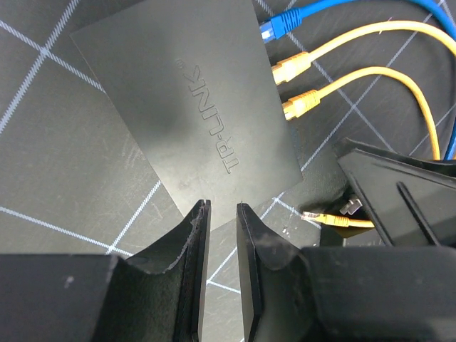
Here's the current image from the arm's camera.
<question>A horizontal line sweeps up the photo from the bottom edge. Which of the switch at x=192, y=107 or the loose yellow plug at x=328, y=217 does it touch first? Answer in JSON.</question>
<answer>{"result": "the loose yellow plug"}</answer>
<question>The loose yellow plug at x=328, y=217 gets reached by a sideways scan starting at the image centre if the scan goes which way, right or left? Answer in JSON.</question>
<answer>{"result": "right"}</answer>
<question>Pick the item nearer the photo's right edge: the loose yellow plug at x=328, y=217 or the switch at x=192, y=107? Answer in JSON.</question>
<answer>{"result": "the loose yellow plug"}</answer>
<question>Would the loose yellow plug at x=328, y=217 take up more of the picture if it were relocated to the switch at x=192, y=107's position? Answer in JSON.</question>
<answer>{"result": "yes"}</answer>
